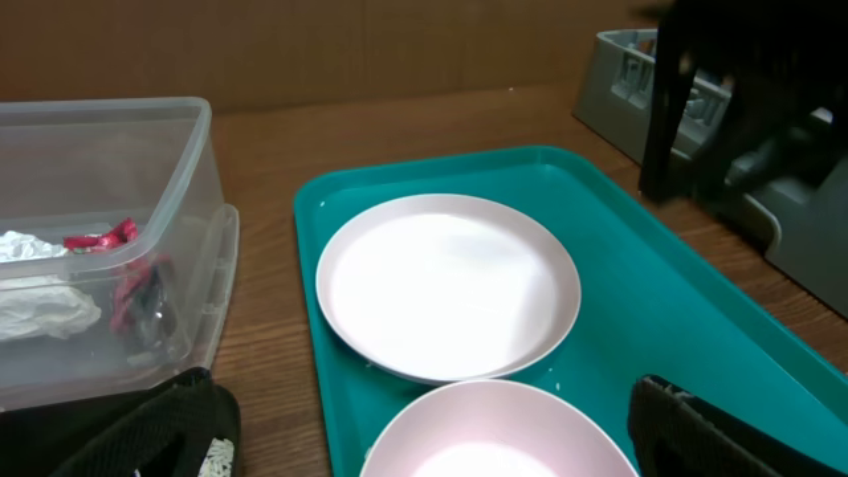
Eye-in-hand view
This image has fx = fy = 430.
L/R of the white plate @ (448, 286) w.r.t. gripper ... right
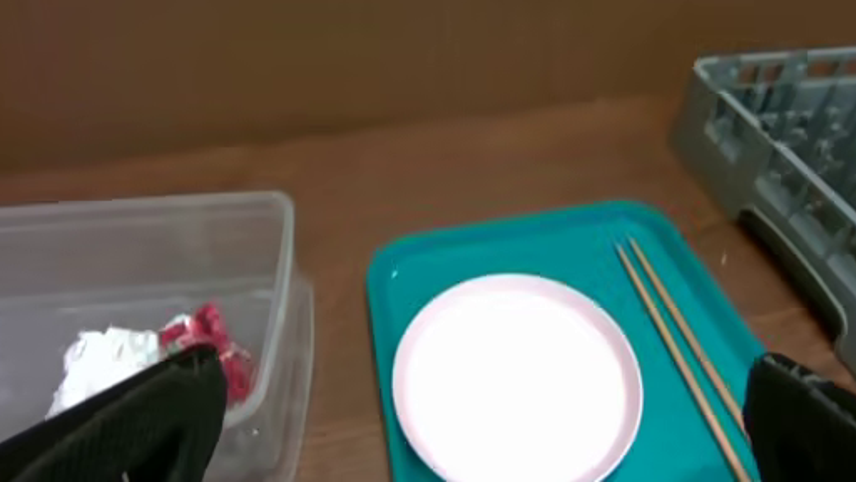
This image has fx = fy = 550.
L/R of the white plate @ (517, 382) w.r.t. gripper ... right
